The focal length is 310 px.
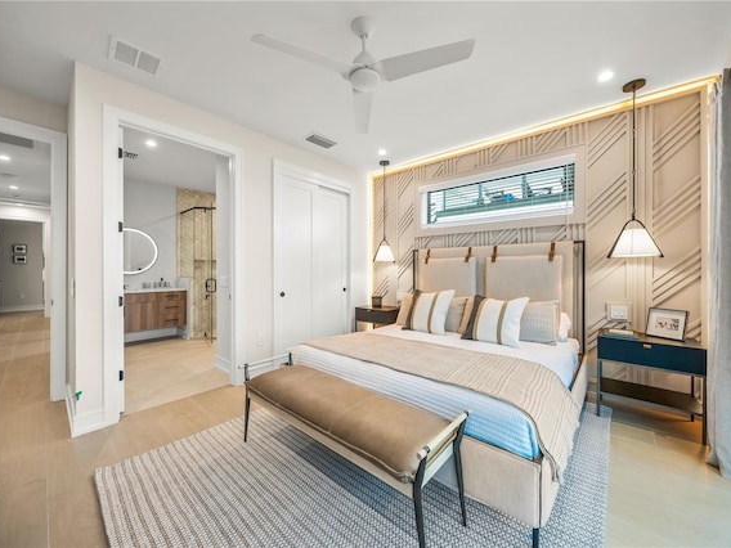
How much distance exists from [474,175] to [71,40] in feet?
12.1

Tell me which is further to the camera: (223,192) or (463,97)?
(223,192)

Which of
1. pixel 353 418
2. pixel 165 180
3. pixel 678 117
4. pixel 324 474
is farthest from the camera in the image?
pixel 165 180

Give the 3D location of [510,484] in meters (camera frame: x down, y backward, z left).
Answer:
(0.94, -1.35, -0.65)

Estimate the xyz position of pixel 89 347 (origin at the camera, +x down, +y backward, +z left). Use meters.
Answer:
(0.57, -2.47, 2.13)

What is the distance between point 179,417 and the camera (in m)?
2.66

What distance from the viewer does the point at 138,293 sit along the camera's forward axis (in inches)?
202

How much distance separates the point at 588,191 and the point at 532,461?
2.77 m

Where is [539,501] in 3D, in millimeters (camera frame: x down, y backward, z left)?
(965, -1285, -744)

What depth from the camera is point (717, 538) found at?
1359 millimetres

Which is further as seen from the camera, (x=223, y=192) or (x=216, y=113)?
(x=223, y=192)

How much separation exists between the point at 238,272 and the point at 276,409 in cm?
183

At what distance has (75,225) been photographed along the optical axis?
241 centimetres

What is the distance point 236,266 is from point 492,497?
9.73ft

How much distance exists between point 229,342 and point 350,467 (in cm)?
229

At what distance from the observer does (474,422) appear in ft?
4.98

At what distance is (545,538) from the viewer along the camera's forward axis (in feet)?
4.56

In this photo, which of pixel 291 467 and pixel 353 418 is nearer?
pixel 353 418

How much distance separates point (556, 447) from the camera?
4.73 feet

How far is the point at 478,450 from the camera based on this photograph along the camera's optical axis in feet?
4.81

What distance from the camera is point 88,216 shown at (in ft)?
8.03

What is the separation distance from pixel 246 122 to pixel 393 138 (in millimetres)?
1603

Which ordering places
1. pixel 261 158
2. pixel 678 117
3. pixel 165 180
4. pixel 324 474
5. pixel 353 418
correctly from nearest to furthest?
1. pixel 353 418
2. pixel 324 474
3. pixel 678 117
4. pixel 261 158
5. pixel 165 180
